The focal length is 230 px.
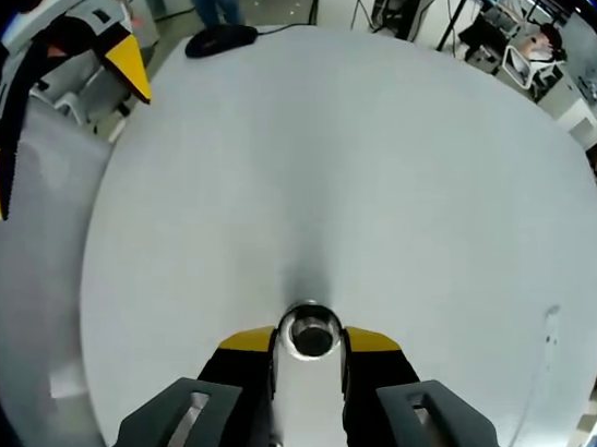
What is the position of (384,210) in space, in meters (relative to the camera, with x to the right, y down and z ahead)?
(0.072, -0.011, 0.186)

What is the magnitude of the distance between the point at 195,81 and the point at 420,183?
29.3 centimetres

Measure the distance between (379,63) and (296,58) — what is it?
113 mm

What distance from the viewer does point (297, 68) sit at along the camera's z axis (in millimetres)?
241

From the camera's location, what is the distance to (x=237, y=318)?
161 mm

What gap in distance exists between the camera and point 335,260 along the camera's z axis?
174mm

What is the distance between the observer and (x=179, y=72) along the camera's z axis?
0.821ft

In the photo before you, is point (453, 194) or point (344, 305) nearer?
point (344, 305)

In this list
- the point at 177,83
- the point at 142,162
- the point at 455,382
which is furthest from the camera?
the point at 177,83

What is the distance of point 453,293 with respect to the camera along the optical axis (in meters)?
0.164

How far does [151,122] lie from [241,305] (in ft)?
0.780

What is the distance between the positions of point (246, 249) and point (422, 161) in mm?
185

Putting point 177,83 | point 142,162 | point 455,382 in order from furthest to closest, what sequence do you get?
point 177,83 → point 142,162 → point 455,382

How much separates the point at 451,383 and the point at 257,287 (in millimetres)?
199

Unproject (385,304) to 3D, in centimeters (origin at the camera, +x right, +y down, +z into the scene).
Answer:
(6.8, 6.3, 16.3)

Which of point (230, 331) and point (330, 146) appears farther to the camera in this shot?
point (330, 146)

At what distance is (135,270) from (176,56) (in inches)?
13.34

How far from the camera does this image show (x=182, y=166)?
0.200 metres

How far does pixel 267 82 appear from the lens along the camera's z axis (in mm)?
233

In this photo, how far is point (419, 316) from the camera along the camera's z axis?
16.0cm

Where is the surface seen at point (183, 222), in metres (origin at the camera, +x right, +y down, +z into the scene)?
(-0.099, -0.001, 0.183)

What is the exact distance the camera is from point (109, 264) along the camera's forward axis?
0.172 m
